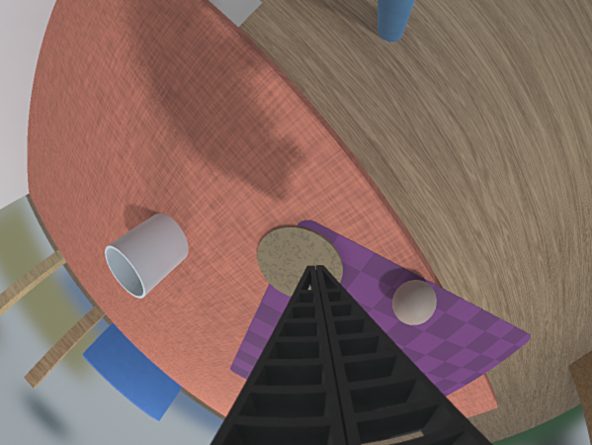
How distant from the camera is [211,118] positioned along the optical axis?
0.686ft

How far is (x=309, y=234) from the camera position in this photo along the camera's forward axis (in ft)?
0.75

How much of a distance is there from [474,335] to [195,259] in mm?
369

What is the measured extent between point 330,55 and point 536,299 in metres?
1.57

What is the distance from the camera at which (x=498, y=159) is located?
2.309 ft

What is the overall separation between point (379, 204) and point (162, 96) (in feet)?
0.79

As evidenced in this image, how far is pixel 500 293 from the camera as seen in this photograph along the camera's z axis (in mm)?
926

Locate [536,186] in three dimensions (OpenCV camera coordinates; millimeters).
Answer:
(987, -144, 675)

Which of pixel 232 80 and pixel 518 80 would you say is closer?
pixel 232 80

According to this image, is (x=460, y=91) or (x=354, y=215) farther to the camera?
(x=460, y=91)

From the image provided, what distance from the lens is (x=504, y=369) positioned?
1.14 meters

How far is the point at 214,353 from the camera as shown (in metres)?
0.42

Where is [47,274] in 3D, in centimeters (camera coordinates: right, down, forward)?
(-123.5, 26.4, 77.8)

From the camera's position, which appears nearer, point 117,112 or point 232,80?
point 232,80

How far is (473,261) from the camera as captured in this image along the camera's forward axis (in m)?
0.91

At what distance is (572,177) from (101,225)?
5.204 feet

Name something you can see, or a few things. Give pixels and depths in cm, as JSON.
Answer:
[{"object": "ball", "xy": [414, 302], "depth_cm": 18.8}, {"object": "coaster", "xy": [294, 255], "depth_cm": 24.4}, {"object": "mug", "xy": [146, 254], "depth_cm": 23.4}]

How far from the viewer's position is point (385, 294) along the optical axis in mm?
237
